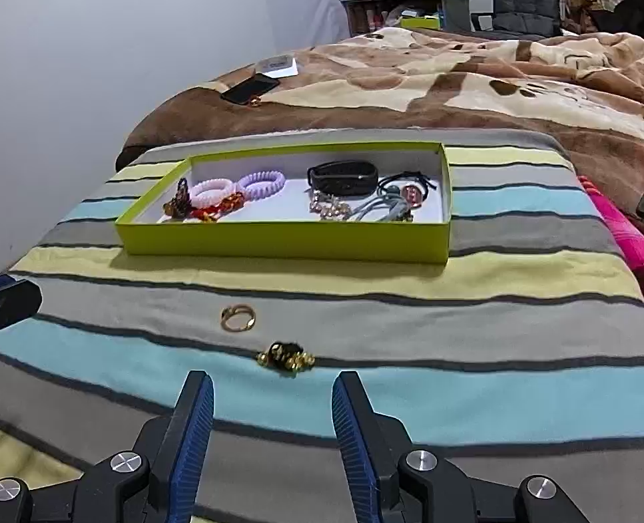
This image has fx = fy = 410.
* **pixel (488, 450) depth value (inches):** 6.4
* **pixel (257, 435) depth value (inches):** 7.4
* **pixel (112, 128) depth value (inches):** 58.5
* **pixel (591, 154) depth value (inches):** 21.3
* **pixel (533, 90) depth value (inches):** 30.1
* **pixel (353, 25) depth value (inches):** 97.0
